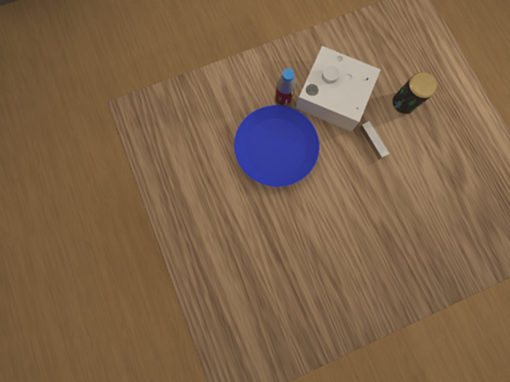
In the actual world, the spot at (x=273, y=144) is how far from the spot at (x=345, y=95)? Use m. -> 0.236 metres
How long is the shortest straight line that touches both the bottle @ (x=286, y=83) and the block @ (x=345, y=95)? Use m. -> 0.019 metres
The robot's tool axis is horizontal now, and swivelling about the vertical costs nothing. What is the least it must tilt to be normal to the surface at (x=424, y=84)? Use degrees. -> 90°
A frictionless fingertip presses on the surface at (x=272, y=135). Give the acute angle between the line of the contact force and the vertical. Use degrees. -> 0°
